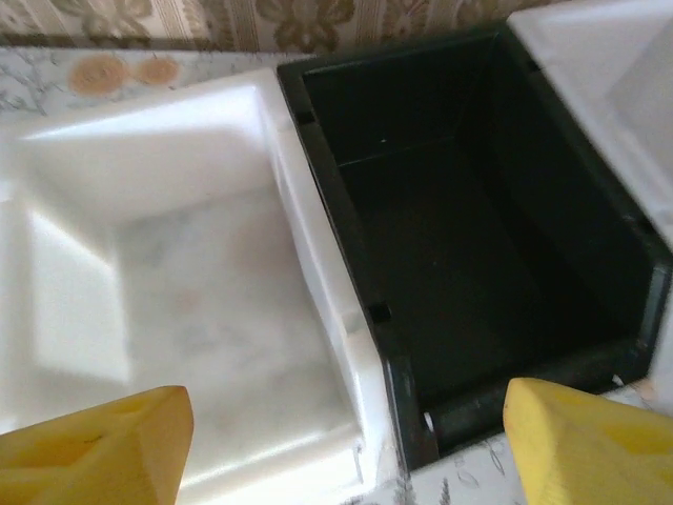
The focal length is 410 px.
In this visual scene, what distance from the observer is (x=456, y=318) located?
0.220 m

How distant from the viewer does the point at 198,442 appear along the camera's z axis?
0.194 metres

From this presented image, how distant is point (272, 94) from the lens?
0.180 m

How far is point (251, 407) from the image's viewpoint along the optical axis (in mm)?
201

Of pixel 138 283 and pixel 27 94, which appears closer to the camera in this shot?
pixel 138 283

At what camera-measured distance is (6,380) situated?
130 millimetres

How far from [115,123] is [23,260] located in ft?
0.227

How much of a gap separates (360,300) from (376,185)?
0.125 metres

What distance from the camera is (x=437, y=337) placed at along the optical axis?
0.710 feet

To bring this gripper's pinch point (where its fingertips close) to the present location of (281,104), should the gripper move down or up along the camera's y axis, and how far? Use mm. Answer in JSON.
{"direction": "up", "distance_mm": 99}

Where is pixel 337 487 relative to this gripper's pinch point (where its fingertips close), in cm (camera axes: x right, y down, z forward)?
(-0.3, 5.7, 6.6)

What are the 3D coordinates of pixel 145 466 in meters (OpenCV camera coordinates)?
(-0.035, 0.039, 0.073)

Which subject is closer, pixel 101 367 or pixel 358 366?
pixel 358 366

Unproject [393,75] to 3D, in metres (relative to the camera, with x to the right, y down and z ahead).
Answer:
(0.028, -0.092, 0.210)

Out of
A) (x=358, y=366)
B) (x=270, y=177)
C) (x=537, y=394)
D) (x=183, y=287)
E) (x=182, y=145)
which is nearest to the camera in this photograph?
(x=537, y=394)

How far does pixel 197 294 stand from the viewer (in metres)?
0.224

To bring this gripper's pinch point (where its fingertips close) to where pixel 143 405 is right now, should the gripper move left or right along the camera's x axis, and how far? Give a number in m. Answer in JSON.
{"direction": "left", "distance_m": 0.040}

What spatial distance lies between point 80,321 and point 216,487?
95 millimetres

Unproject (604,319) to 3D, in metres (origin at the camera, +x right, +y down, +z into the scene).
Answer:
(0.120, 0.030, 0.185)

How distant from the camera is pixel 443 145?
266 mm

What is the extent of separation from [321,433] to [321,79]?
0.169m

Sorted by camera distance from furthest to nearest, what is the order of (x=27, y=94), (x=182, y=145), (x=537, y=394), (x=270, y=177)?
(x=27, y=94)
(x=270, y=177)
(x=182, y=145)
(x=537, y=394)

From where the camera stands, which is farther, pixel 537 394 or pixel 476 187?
pixel 476 187

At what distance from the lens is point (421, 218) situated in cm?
24.4

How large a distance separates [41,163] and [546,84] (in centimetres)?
23.1

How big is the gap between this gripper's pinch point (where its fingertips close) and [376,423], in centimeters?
6.0

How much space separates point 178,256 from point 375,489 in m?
0.159
